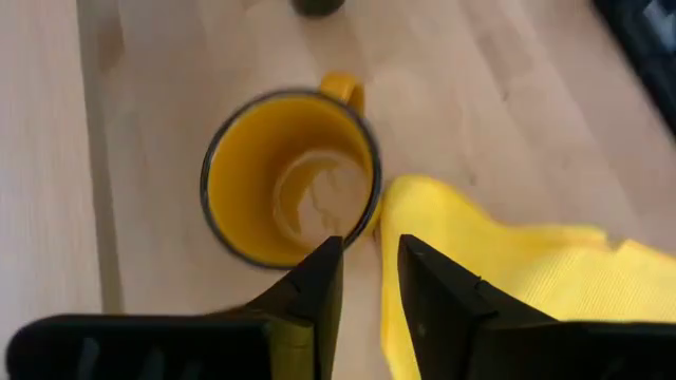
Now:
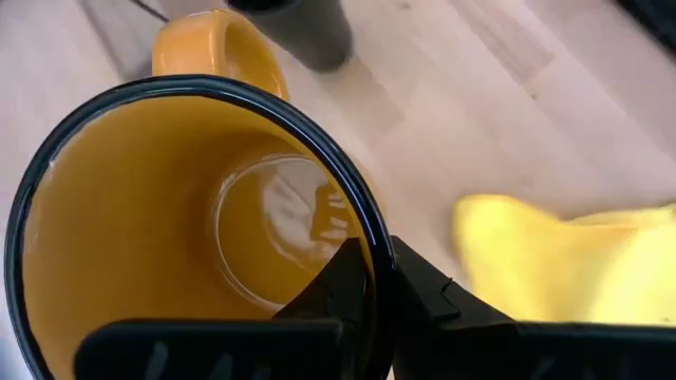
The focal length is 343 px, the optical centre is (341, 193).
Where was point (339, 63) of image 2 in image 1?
[325, 12]
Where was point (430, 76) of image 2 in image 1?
[410, 48]
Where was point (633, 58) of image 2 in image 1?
[609, 86]
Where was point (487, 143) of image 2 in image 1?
[445, 128]
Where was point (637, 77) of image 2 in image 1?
[609, 105]
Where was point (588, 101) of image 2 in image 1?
[556, 116]
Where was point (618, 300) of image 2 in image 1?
hidden
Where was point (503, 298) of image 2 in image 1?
hidden
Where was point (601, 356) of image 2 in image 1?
on the gripper
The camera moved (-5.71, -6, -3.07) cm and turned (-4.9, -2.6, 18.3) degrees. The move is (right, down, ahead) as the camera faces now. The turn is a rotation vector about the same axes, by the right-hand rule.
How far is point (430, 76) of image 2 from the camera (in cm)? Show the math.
Same point in image 1: (410, 48)
Lens distortion: small
Corrected for the turn = (410, 48) rotated by (4.9, 2.6, -18.3) degrees = (373, -7)
Shift in y = -7 - 76 = -83 px
Pixels from centre = -7 - 193 = -200 px
Depth = (focal length * move down - pixels from centre * move ahead) / shift = (343 * (-6) - (-200) * (-3.07)) / (-83) = (-2058 - 614) / (-83) = -2672 / (-83) = 32.2 cm
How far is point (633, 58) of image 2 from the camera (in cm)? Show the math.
Same point in image 1: (609, 86)
Lens distortion: small
Corrected for the turn = (609, 86) rotated by (4.9, 2.6, -18.3) degrees = (591, -40)
Shift in y = -40 - 58 = -98 px
Pixels from centre = -40 - 193 = -233 px
Depth = (focal length * move down - pixels from centre * move ahead) / shift = (343 * (-6) - (-233) * (-3.07)) / (-98) = (-2058 - 715.31) / (-98) = -2773.31 / (-98) = 28.3 cm
